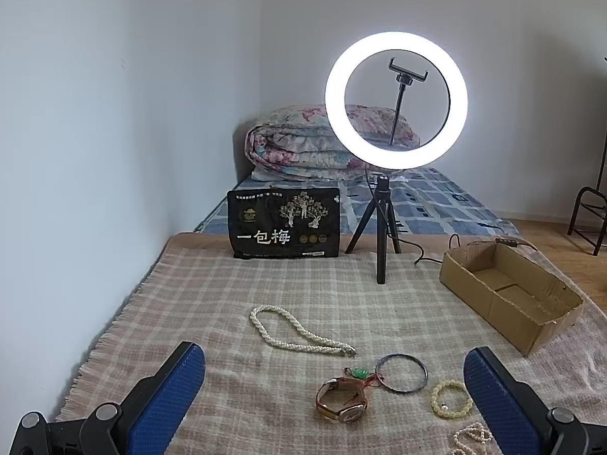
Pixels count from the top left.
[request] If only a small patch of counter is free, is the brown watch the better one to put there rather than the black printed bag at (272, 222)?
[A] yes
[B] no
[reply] A
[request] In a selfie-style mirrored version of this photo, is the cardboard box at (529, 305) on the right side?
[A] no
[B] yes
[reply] A
